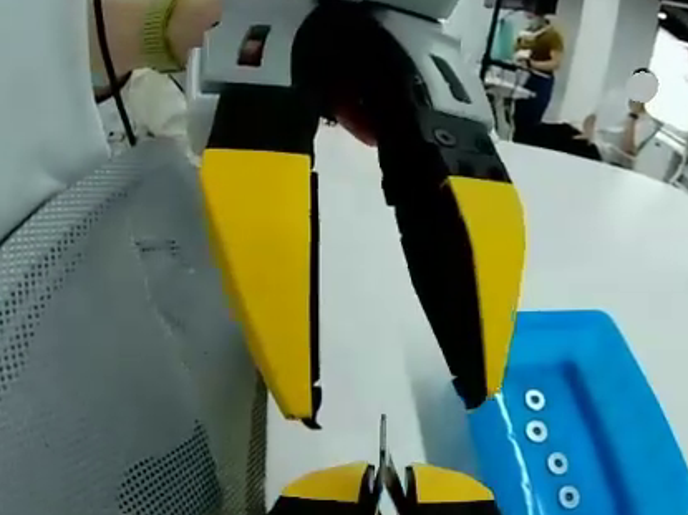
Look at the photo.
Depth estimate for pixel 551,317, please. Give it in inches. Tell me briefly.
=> Close to 8 inches.
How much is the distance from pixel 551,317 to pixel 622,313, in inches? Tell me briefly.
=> 6 inches or so.
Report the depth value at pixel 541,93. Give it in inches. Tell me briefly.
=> 75 inches or so.
